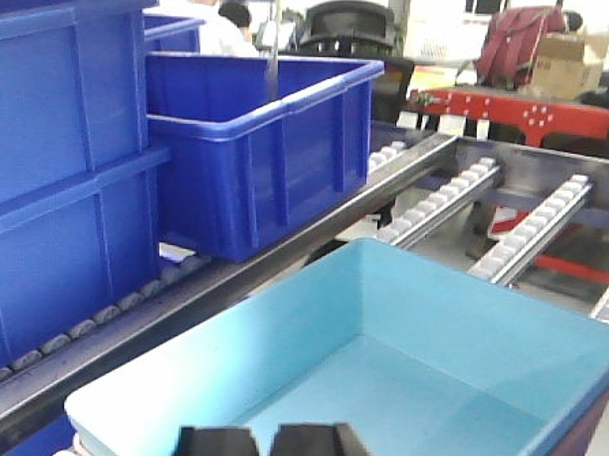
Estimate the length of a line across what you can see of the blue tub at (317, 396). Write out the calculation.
Actual span ≈ 35.9 cm
Edges: (93, 381), (600, 417)
Apparent span = sqrt((600 - 93)^2 + (417 - 381)^2) = 508 px
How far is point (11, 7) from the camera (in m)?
0.830
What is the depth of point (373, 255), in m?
0.647
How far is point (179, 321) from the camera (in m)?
0.755
